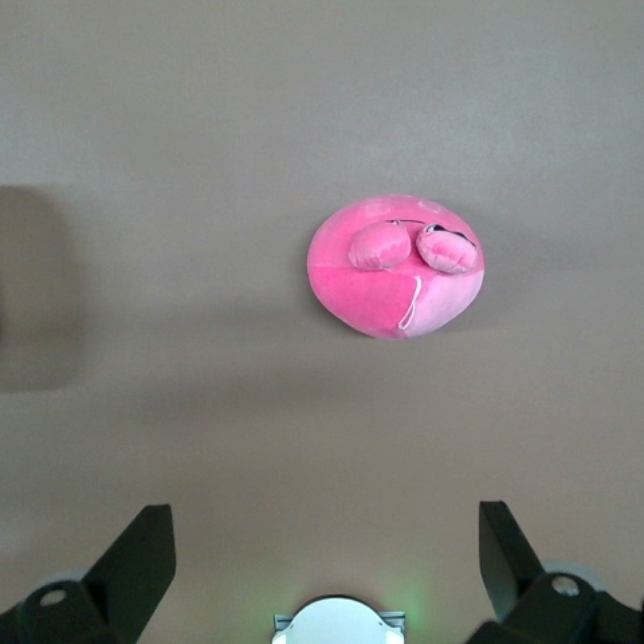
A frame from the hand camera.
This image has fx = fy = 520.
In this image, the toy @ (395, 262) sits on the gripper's right.
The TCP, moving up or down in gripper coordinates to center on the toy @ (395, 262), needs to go 0.08 metres up.
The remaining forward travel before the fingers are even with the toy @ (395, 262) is 0.30 metres.
